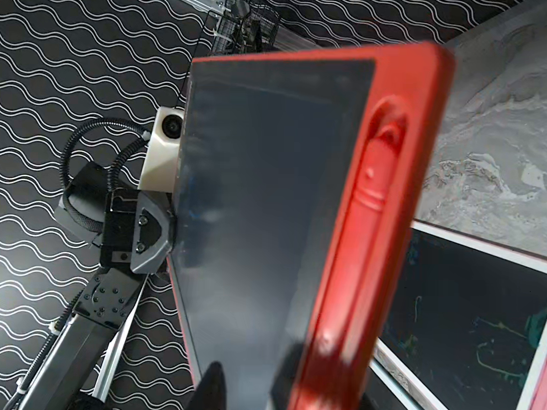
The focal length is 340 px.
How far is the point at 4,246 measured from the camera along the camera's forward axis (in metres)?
0.726

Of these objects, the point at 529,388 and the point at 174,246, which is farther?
the point at 529,388

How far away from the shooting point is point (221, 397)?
87mm

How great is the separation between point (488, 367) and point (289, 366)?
0.368m

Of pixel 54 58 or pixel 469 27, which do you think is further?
pixel 54 58

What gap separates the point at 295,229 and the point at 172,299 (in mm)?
787

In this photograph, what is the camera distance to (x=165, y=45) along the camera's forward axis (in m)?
0.766

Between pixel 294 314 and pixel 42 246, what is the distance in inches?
32.72

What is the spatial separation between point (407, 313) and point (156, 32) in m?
0.742

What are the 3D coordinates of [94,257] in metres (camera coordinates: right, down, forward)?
(-0.397, 0.107, 0.762)

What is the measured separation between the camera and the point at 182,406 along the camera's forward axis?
82.9 cm

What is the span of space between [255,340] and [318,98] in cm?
6.7

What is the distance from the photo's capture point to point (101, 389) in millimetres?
780

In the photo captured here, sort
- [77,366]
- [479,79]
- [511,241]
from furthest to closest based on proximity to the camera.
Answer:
[479,79] → [77,366] → [511,241]

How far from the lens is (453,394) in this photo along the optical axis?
1.237 feet

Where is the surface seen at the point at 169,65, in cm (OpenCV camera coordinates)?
(-23.9, -30.2, 77.1)

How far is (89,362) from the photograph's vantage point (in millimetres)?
402

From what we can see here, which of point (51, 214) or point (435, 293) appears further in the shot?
point (51, 214)

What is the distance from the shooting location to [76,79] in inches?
28.83

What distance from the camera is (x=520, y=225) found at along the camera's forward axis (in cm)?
36.2

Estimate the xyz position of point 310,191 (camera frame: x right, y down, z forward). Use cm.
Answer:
(0.9, -0.3, 8.1)

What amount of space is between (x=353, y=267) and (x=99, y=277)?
14.92 inches

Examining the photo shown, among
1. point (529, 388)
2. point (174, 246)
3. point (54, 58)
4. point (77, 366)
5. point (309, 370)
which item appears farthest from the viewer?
point (54, 58)
